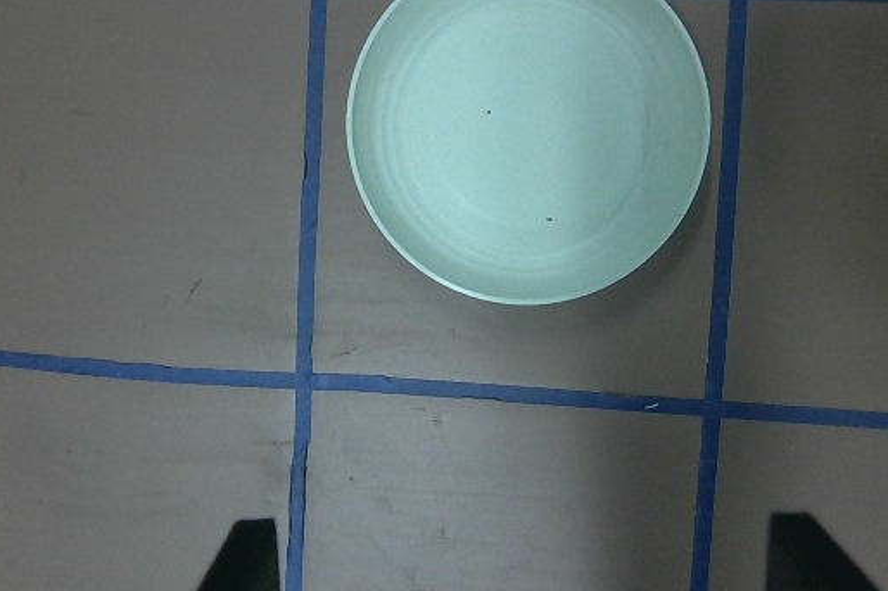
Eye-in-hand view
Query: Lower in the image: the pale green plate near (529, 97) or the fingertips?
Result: The fingertips are lower in the image.
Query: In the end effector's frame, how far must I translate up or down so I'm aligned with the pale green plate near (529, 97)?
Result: The up/down move of the end effector in its own frame that lines it up with the pale green plate near (529, 97) is 11.2 cm up.
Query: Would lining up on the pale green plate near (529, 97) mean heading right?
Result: yes
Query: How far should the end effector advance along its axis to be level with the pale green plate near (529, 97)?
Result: The fingertips would draw level with the pale green plate near (529, 97) after a forward move of 31.3 cm.
